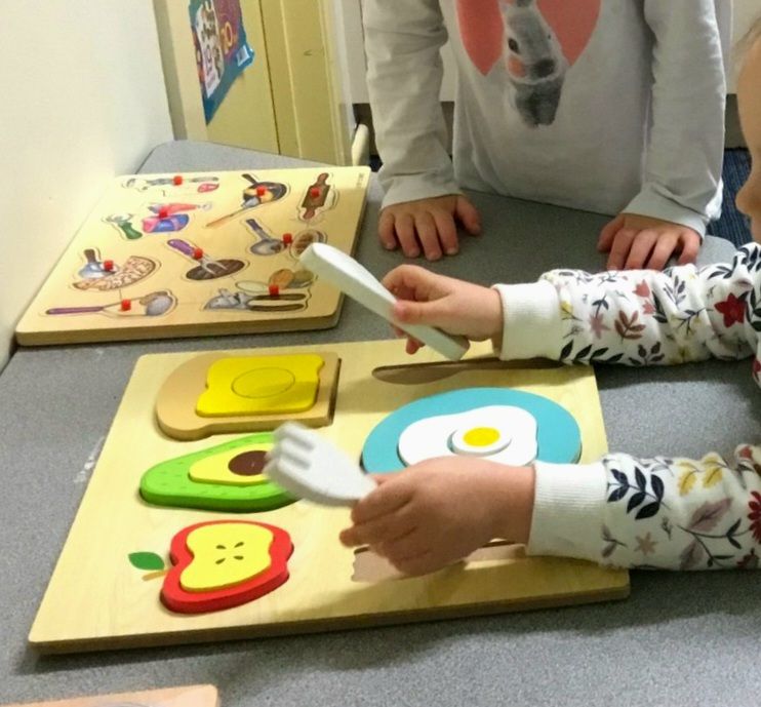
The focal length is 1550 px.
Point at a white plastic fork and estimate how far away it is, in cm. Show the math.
Pixel: (315, 468)
Opposite edges: (275, 445), (364, 496)
Size in pixels = sqrt((364 - 275)**2 + (496 - 445)**2) = 103 px
Physical size ~ 6.8 cm
Distance = focal length * physical size / size in pixels = 1550 * 6.8 / 103 = 102.3 cm
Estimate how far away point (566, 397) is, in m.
1.224
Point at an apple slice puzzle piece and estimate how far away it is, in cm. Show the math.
Pixel: (223, 565)
Opposite edges: (134, 565), (292, 547)
Size in pixels = sqrt((292 - 134)**2 + (565 - 547)**2) = 159 px
Physical size ~ 10.9 cm
Distance = focal length * physical size / size in pixels = 1550 * 10.9 / 159 = 106.3 cm
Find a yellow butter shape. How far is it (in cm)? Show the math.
Pixel: (261, 385)
Opposite edges: (198, 398), (318, 377)
Size in pixels = sqrt((318 - 198)**2 + (398 - 377)**2) = 122 px
Physical size ~ 10.0 cm
Distance = focal length * physical size / size in pixels = 1550 * 10.0 / 122 = 127.0 cm
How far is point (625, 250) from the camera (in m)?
1.446
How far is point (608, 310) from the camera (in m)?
1.292
